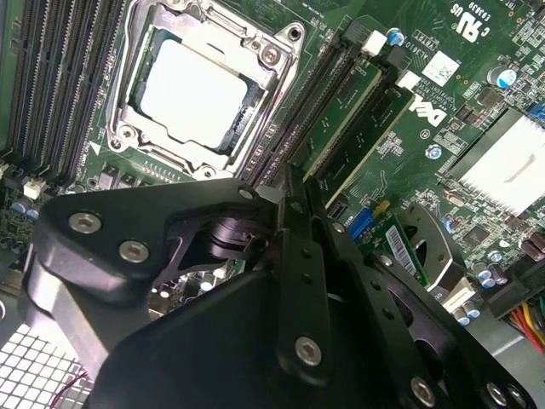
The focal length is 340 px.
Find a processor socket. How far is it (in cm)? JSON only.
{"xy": [209, 77], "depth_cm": 15.6}
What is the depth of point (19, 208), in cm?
20.0
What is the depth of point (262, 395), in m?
0.059
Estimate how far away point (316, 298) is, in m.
0.080
